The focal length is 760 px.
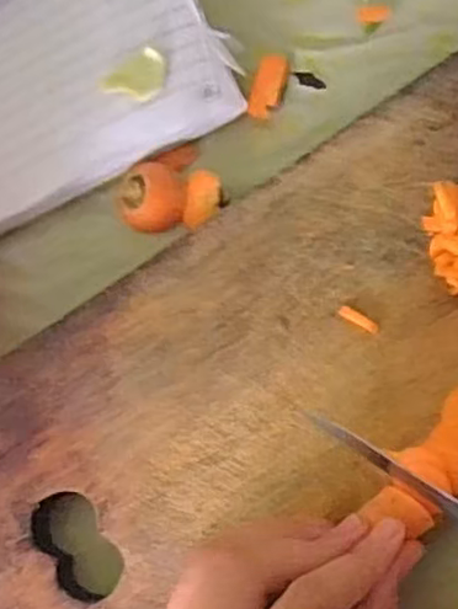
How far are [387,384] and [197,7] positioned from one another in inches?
6.16

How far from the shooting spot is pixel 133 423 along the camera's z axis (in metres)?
0.270

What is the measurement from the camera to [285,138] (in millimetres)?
303

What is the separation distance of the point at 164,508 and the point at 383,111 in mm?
160

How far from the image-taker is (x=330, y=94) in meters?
0.304

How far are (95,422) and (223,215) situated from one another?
86mm

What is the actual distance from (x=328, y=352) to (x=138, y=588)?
10.5 centimetres

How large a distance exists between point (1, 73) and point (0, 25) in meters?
0.021

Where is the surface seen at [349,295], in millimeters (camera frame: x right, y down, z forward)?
(42, -2, 269)

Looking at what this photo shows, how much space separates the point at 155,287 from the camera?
11.09 inches

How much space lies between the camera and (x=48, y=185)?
30.5 centimetres

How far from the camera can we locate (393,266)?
269 mm

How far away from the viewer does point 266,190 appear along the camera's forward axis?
0.285m

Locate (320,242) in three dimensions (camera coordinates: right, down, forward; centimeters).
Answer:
(3.3, -2.0, 27.6)

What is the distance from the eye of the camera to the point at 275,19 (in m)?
0.314

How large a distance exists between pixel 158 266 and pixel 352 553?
125 millimetres

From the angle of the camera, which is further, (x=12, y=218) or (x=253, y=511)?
(x=12, y=218)

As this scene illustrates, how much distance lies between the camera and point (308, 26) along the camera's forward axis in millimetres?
311

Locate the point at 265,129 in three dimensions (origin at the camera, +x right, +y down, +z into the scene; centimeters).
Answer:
(1.5, -6.2, 30.5)

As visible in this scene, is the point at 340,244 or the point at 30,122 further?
the point at 30,122

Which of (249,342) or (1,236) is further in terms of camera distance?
(1,236)
